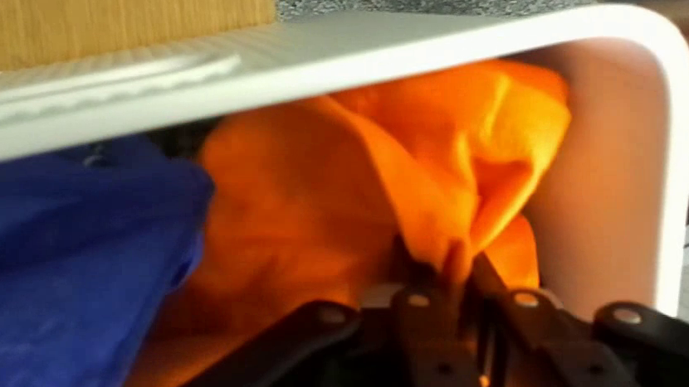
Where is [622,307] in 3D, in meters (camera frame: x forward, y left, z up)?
(0.126, -0.057, -0.023)

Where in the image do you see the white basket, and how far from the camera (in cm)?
(292, 85), 10.1 cm

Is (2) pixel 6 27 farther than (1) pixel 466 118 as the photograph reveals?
Yes

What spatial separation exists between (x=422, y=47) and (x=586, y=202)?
0.259 ft

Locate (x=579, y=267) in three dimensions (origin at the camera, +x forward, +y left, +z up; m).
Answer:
(0.173, -0.066, -0.021)

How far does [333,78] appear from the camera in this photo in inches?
4.06

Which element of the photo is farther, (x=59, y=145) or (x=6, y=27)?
(x=6, y=27)

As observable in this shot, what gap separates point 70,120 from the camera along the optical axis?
9.2cm

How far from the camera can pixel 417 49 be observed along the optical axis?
0.352 ft

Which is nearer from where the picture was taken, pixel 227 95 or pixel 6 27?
pixel 227 95

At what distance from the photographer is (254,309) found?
0.513 feet

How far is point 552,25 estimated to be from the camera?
0.114 metres

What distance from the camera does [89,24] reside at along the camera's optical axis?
22.0 cm

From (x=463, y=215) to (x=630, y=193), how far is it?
0.131 ft

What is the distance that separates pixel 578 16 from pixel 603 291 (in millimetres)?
84

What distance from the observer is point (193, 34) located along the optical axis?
23.4 cm

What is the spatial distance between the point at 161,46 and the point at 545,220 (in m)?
0.142

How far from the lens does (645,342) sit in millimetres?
116
